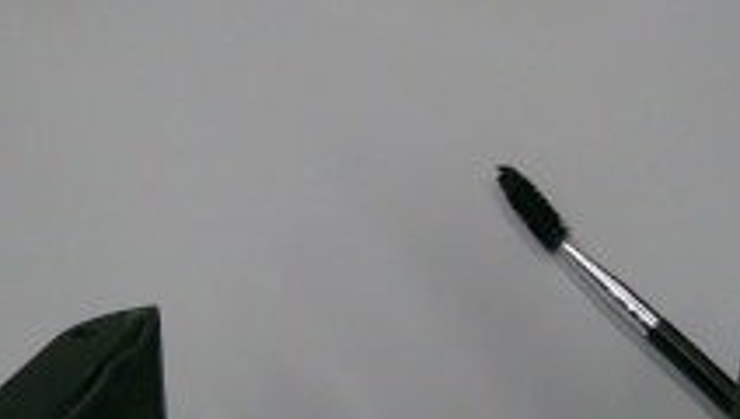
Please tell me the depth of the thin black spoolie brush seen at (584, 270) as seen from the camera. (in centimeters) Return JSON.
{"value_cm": 17.6}
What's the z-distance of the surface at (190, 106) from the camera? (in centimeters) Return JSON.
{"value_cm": 22.5}
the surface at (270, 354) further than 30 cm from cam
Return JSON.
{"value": false}
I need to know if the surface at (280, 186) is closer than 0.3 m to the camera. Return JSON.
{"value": true}
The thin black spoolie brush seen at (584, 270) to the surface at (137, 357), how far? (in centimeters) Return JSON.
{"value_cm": 11.9}
